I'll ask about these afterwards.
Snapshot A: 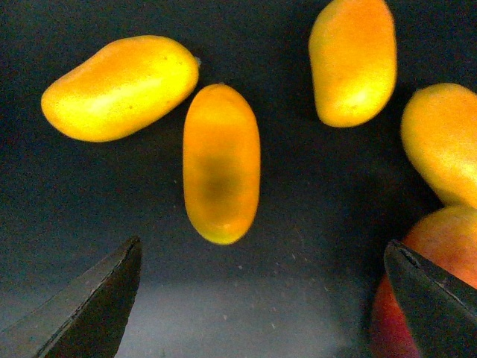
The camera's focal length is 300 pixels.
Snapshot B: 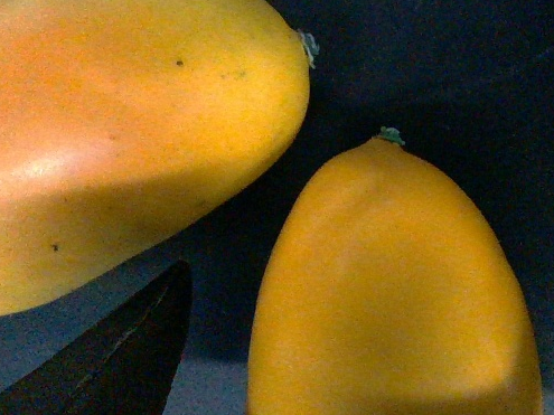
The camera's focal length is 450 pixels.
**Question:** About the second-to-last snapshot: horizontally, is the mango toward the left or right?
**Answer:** left

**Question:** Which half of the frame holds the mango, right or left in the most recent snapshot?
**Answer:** right

